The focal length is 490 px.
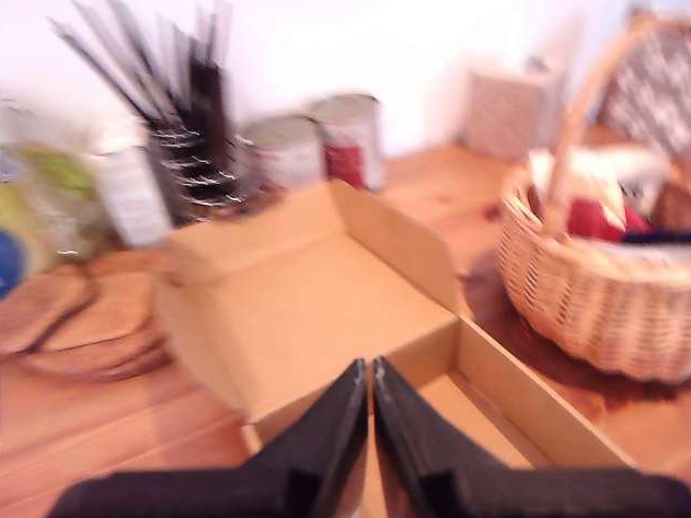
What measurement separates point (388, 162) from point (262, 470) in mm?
802

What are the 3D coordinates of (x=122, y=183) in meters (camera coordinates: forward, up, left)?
(0.605, 0.091, 0.269)

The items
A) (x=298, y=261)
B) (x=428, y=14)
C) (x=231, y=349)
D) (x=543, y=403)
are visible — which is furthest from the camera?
(x=428, y=14)

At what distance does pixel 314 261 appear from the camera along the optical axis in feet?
1.84

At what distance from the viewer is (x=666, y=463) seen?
384 millimetres

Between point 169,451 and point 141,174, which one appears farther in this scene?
point 141,174

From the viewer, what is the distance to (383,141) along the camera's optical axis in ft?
2.62

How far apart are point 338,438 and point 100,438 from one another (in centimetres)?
43.9

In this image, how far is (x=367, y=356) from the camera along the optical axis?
42.2 centimetres

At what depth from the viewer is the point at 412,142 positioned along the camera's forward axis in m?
0.82

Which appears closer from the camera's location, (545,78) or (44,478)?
(44,478)

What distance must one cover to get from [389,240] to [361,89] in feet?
1.05

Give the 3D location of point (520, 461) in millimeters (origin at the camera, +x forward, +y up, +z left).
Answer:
(384, -158, -137)

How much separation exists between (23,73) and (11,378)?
0.34m

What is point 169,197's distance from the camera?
64.1 centimetres

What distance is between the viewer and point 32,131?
1.913 ft

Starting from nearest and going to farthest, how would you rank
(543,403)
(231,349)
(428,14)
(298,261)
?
(543,403), (231,349), (298,261), (428,14)

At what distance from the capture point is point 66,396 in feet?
1.61

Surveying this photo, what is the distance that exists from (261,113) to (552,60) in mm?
501

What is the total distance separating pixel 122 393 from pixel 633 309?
0.46 m

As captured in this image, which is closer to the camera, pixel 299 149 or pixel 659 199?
pixel 659 199

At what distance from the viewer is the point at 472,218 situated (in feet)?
2.28

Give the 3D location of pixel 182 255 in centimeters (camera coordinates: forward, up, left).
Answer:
(53.8, 0.3, 17.6)
